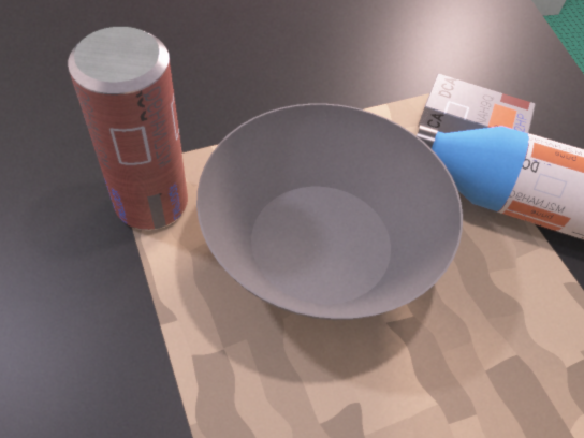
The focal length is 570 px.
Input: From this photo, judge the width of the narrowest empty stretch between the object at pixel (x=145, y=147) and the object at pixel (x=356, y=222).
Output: 1.7 centimeters
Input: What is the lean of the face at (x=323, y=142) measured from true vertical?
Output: 34°
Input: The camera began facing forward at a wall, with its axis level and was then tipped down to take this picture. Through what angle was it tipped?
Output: 55°
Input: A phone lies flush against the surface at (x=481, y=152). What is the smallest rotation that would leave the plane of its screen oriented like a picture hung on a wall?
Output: 52°
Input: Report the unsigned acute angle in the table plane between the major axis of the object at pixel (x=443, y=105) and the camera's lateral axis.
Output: 22°
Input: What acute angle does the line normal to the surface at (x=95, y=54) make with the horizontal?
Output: 90°
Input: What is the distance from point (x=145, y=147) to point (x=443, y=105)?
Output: 25.0 centimeters
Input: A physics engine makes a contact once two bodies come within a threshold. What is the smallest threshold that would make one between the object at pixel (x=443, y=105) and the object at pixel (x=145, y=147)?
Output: 20.0 centimeters
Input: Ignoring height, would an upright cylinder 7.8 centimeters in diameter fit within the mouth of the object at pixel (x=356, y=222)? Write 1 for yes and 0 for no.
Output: 1
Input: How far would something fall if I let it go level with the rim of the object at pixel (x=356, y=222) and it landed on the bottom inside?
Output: 5.1 centimeters
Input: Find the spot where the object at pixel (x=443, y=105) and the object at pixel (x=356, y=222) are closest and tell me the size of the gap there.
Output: 7.3 centimeters
